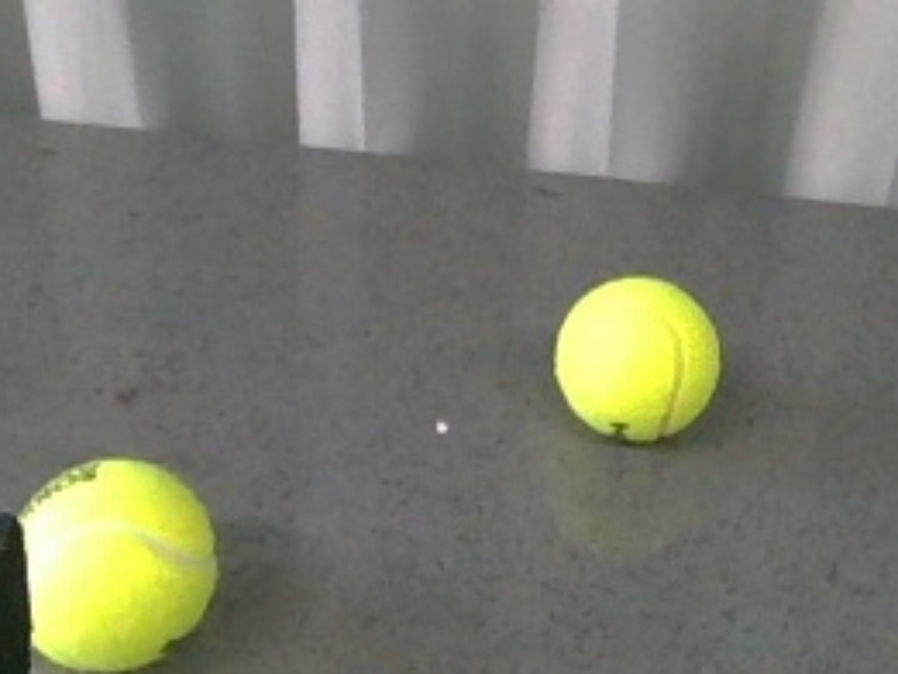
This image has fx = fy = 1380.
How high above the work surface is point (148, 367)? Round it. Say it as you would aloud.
zero centimetres
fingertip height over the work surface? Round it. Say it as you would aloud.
twenty-seven centimetres
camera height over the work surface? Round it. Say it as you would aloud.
thirty-four centimetres
